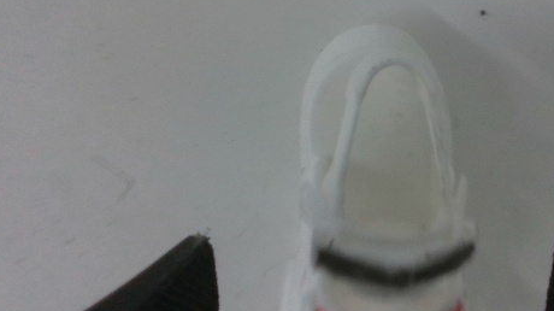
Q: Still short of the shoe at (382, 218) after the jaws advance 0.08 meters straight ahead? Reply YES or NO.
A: NO
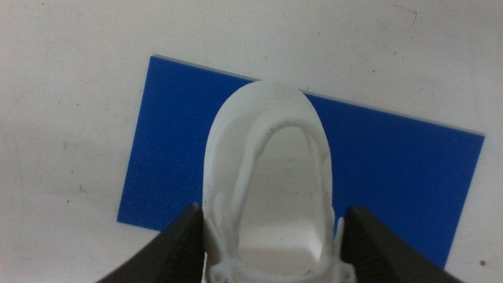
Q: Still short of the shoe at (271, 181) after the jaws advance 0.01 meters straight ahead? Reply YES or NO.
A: YES
